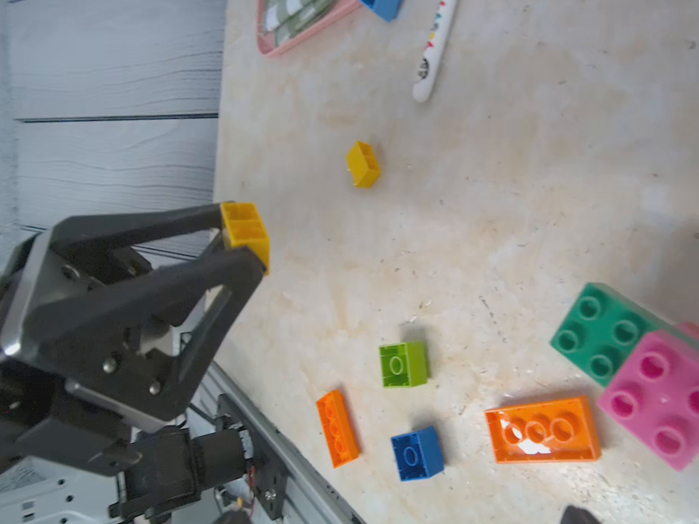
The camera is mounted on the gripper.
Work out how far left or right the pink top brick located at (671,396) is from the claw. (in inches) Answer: 3.8 inches to the right
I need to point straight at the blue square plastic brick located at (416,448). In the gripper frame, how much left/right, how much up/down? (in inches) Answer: 0.2 inches to the right, then 4.4 inches down
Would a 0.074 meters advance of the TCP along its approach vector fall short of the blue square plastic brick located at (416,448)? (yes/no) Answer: Yes
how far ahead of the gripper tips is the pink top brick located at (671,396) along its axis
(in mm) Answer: Roughly 49 millimeters
